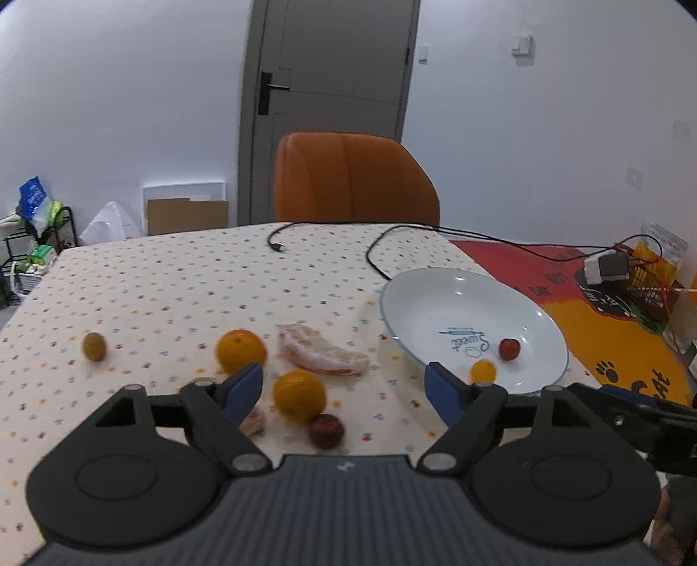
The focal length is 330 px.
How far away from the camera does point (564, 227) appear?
80.8 cm

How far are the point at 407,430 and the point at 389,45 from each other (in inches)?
72.14

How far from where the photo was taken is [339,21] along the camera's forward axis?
1230 mm

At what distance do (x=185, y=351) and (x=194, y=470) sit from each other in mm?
247

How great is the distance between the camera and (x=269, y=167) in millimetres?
1562

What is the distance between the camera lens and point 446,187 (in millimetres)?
1364

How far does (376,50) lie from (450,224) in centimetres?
102.1

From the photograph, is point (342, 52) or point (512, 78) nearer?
point (512, 78)

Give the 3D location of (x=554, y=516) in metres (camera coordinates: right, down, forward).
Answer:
(0.036, 0.039, 0.037)

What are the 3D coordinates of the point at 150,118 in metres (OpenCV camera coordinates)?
(-0.961, -0.851, 1.220)

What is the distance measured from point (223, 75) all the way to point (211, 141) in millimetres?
346

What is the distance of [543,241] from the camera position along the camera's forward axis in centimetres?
89.6

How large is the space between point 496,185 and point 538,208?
22.3 cm

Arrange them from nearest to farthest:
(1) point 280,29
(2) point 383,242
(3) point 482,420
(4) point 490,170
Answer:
(3) point 482,420
(2) point 383,242
(4) point 490,170
(1) point 280,29

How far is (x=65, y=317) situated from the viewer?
0.886ft

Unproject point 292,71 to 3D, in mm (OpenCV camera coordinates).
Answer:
(-259, -1087, 1327)

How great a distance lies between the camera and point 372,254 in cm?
48.7

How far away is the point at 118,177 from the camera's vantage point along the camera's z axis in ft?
4.278

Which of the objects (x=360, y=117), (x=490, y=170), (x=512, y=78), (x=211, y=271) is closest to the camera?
(x=211, y=271)

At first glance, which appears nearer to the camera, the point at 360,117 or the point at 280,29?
the point at 280,29

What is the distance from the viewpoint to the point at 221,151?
144.1 centimetres

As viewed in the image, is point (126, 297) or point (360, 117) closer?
point (126, 297)

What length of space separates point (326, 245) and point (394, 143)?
17.66 inches
